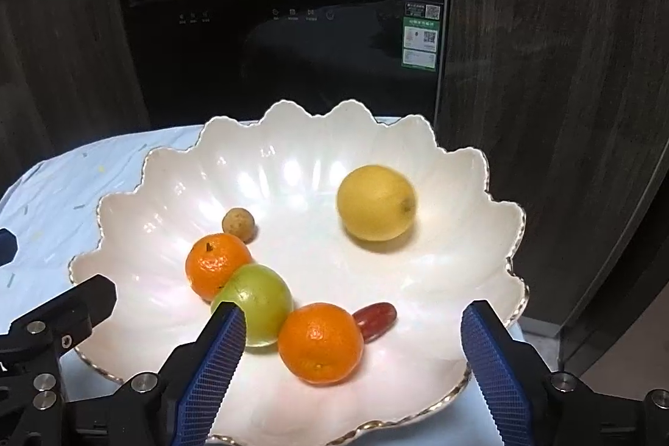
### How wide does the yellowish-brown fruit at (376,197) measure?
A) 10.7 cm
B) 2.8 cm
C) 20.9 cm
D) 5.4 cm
D

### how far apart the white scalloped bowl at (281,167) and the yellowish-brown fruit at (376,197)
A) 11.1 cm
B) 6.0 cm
A

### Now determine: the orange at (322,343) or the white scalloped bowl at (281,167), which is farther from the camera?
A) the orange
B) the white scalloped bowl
B

